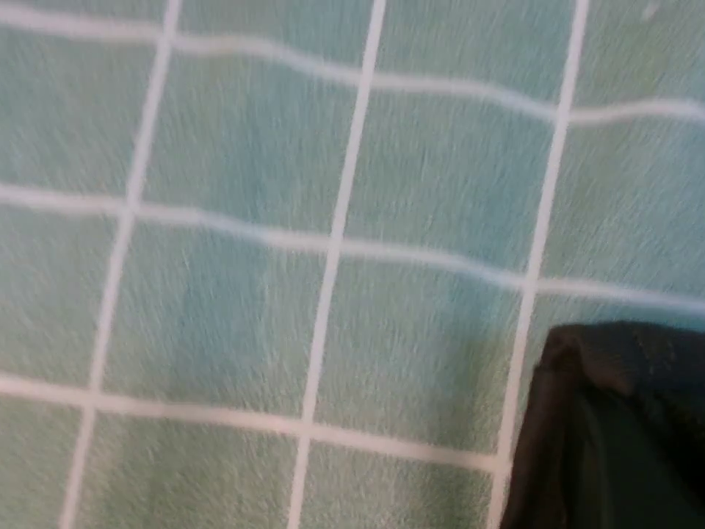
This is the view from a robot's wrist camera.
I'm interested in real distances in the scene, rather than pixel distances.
Operator: Distance of point x=488, y=406 relative to point x=463, y=391?
Robot: 0.6 cm.
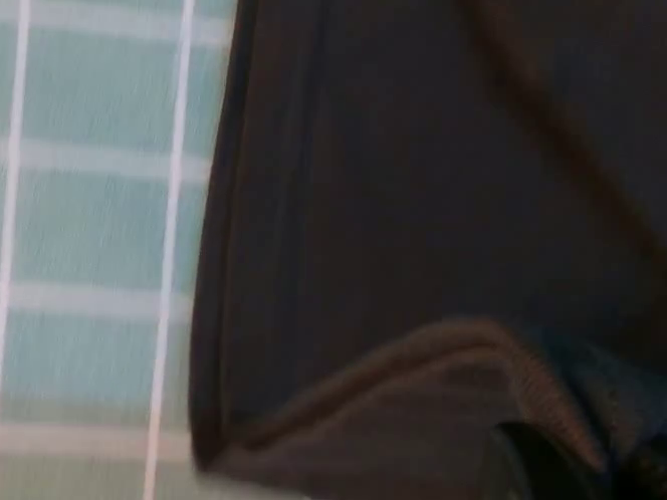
Operator: Distance of point x=316, y=364 relative to point x=623, y=35?
Robot: 13.8 cm.
